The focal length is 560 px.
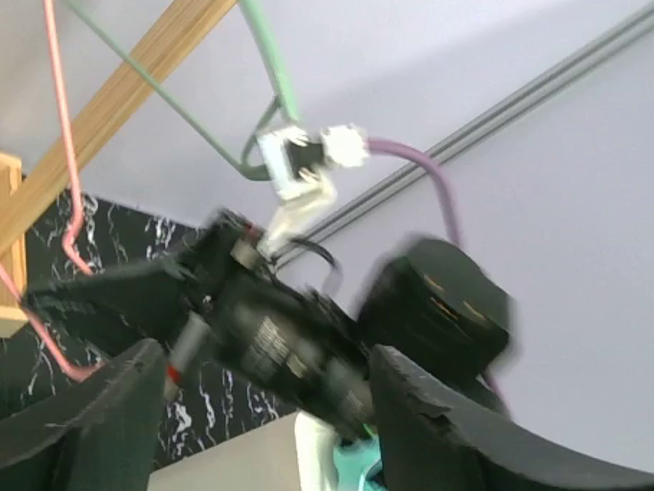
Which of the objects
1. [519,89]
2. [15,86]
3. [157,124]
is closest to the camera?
[15,86]

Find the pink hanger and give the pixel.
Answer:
[61, 102]

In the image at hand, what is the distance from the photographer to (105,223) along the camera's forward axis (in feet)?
2.79

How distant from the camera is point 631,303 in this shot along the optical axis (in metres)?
0.81

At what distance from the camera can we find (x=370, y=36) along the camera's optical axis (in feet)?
2.49

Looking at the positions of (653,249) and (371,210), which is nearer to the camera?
(653,249)

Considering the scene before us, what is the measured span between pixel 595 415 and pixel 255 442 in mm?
515

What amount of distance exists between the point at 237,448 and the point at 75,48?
0.49 metres

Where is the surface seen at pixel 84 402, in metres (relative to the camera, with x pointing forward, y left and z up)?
(0.092, 0.042, -0.027)

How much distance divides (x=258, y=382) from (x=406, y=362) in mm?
185

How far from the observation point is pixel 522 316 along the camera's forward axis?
89.3 centimetres

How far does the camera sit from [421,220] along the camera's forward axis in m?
1.03

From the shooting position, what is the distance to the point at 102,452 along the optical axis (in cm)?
8.9

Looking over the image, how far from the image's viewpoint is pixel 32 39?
0.60 m

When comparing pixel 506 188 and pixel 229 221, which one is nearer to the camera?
pixel 229 221

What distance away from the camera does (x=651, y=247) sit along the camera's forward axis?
2.668 feet

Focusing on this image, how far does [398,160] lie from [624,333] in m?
0.46

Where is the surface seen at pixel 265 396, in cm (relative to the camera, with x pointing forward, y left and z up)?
(93.7, 10.6, -25.9)
